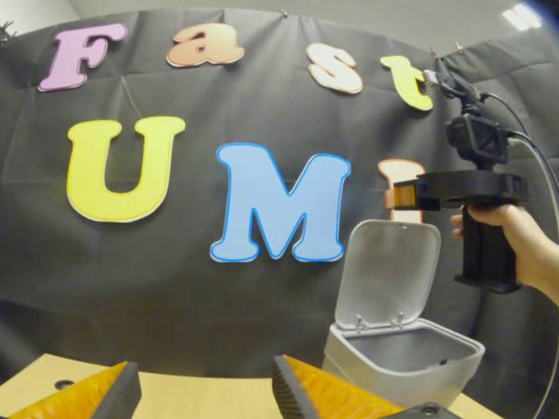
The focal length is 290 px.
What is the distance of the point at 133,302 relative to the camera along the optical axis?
66.6cm

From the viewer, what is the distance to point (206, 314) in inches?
28.14

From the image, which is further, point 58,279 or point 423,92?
point 423,92

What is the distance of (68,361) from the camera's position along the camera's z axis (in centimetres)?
58.8

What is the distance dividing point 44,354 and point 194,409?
0.532 m

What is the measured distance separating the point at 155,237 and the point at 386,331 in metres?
0.611

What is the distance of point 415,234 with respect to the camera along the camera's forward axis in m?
0.521

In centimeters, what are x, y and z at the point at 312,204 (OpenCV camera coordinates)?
(9.5, -1.7, 81.0)

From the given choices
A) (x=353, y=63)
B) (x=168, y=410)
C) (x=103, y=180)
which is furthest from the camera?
(x=353, y=63)

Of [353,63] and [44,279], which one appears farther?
[353,63]

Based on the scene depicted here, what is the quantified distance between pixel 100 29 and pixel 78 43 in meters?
0.108

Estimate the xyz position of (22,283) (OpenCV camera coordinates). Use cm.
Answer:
(-74.0, 23.8, 57.2)

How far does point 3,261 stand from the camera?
21.97 inches

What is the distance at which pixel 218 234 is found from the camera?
2.459 feet

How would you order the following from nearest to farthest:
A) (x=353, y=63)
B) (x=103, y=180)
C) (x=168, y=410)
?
(x=168, y=410) < (x=103, y=180) < (x=353, y=63)

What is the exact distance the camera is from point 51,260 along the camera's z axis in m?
0.612

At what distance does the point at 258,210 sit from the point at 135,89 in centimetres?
56.0

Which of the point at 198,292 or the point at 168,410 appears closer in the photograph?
the point at 168,410

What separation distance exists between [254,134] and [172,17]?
0.630m

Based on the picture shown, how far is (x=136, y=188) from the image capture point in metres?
0.704

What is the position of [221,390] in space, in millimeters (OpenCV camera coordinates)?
(-123, 557, 634)

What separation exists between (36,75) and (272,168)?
0.934m

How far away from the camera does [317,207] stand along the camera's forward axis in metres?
0.813
